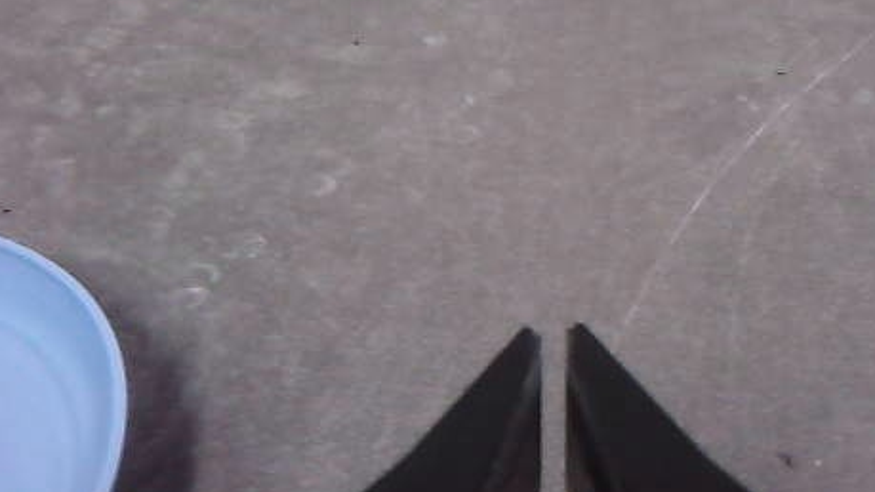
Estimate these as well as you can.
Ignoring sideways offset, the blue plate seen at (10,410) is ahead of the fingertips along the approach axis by 3.7 inches.
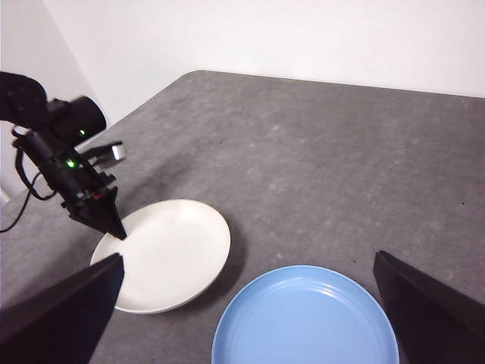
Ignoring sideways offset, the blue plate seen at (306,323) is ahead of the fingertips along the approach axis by 8.4 inches.
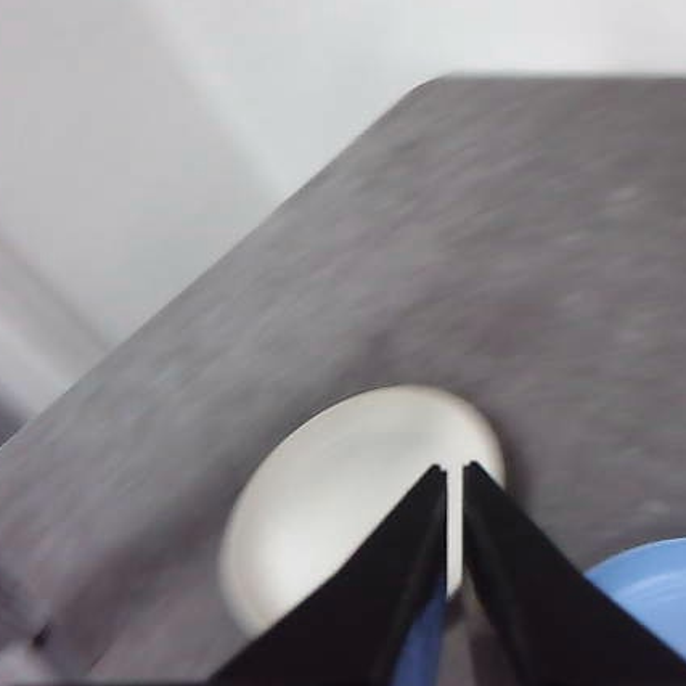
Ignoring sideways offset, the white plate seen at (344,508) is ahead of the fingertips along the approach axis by 12.9 inches.
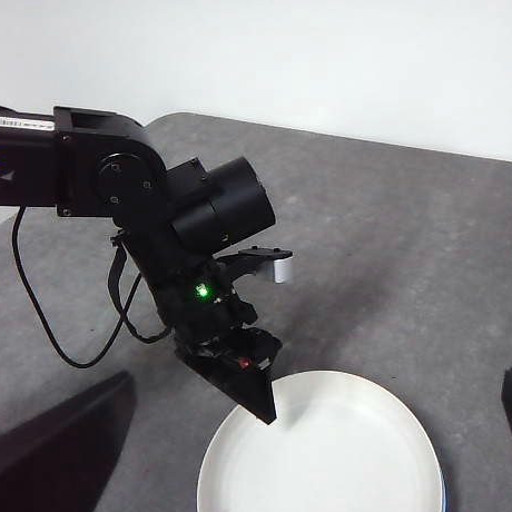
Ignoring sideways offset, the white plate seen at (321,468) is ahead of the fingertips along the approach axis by 9.9 inches.
